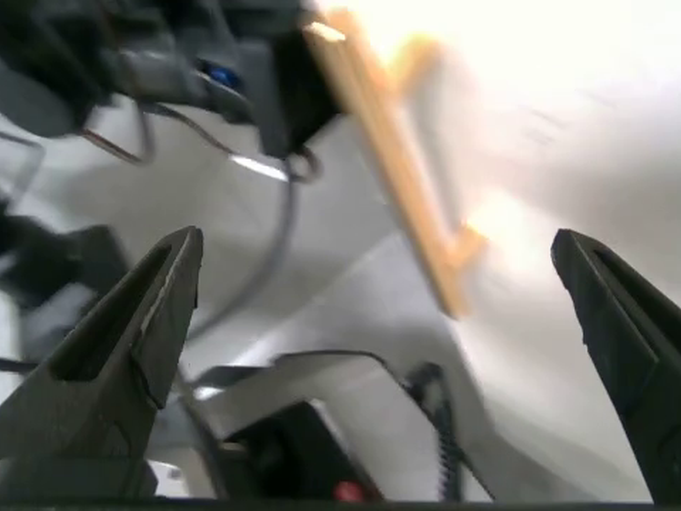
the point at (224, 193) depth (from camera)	72cm
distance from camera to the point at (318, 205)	83cm
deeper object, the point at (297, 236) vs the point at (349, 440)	The point at (297, 236)
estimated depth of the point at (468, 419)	73cm
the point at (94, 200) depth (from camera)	63cm
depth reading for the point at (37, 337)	47cm
